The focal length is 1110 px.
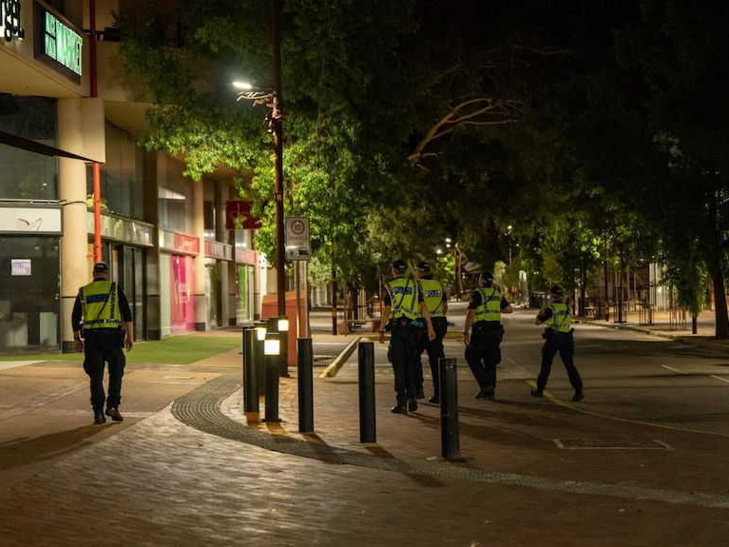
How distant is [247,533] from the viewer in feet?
24.1

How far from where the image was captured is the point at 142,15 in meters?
27.6

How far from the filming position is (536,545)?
6.98 metres

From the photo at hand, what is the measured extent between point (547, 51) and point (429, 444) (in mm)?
22722

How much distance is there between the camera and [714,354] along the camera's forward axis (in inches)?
1031

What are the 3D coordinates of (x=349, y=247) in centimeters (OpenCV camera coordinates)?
(-37, -62, 2677)

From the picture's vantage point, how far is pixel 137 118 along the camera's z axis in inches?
1097

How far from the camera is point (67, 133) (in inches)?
972

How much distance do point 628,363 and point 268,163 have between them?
8695mm

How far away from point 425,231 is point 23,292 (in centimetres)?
1727

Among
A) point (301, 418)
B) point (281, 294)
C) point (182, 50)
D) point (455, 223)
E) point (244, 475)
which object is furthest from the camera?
point (455, 223)

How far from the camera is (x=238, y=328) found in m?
40.8

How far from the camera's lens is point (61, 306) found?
24.5m

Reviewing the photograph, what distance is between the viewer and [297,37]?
22882 mm

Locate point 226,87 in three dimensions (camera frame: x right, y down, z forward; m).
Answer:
(-3.20, -4.32, 25.77)

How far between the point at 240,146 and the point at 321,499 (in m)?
16.7

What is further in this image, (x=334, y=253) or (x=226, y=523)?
(x=334, y=253)

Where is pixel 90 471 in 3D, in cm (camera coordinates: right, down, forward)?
(-237, 171, 962)

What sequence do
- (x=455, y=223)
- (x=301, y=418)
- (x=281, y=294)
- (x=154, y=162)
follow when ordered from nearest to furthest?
(x=301, y=418) < (x=281, y=294) < (x=154, y=162) < (x=455, y=223)

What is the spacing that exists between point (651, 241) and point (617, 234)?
875cm

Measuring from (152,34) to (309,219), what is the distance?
766 centimetres

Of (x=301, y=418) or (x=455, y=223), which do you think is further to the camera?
(x=455, y=223)
